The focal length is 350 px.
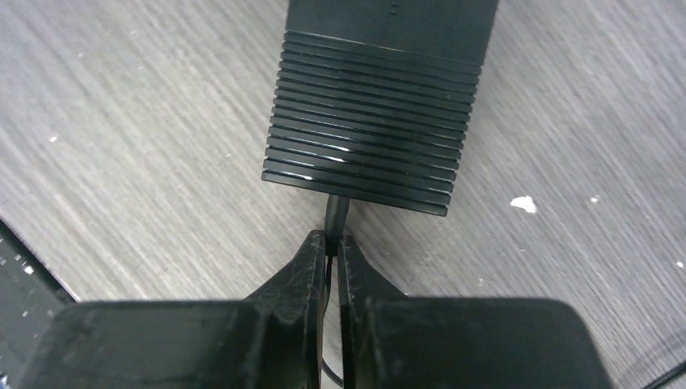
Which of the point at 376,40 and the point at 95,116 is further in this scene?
the point at 95,116

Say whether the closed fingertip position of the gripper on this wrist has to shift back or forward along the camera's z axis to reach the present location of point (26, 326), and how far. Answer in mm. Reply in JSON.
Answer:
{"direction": "forward", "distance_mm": 21}

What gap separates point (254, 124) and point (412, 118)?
0.221ft

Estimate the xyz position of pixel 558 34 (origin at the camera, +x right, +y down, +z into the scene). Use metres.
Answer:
(0.083, -0.062, 0.130)

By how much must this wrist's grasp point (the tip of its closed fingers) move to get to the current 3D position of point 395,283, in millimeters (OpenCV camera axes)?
(28, 19, 3)

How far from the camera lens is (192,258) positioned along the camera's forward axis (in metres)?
0.158

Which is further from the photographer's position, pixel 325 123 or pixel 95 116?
pixel 95 116

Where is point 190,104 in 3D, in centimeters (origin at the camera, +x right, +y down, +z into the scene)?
(-6.2, -3.9, 14.5)

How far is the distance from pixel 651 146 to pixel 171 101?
0.193 metres

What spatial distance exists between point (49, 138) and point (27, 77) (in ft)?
0.087

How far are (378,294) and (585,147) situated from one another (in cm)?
11.2

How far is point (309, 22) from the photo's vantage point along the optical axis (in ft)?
0.358

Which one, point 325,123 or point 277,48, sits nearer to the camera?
point 325,123

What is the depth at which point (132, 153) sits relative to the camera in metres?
0.151

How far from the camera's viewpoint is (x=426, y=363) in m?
0.031

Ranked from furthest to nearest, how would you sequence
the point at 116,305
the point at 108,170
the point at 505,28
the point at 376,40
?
the point at 108,170 > the point at 505,28 > the point at 376,40 > the point at 116,305

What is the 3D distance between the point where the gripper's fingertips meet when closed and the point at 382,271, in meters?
0.026

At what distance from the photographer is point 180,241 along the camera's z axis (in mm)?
157

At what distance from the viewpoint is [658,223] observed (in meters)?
0.139

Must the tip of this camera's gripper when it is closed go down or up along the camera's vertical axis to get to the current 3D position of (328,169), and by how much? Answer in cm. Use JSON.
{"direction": "up", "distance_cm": 2.8}

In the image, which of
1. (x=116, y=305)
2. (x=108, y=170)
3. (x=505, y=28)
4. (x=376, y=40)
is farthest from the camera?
(x=108, y=170)

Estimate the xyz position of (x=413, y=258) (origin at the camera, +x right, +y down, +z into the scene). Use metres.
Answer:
(0.032, 0.026, 0.150)

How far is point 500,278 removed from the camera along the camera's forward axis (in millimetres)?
149

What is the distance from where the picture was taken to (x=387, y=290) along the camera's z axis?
3.35 inches

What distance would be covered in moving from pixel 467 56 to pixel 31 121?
0.180 meters

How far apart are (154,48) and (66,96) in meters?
0.045

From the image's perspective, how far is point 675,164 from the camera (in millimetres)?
135
